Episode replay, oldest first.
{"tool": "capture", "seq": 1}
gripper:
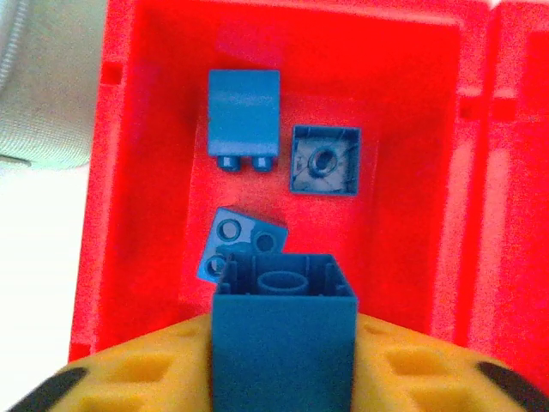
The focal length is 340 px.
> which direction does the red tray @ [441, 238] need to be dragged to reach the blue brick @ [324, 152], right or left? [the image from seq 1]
left
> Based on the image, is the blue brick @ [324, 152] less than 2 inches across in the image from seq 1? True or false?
true
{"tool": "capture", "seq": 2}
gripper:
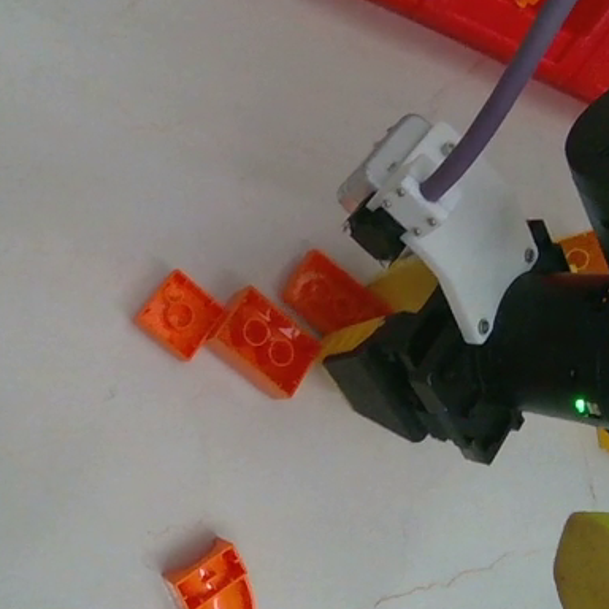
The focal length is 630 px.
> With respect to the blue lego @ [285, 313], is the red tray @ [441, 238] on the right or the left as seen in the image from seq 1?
right
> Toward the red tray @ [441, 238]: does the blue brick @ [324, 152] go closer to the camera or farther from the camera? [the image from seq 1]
closer
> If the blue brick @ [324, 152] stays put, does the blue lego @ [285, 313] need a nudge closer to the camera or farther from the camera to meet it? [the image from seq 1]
farther
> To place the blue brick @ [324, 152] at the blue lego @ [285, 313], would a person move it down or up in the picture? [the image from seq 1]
down
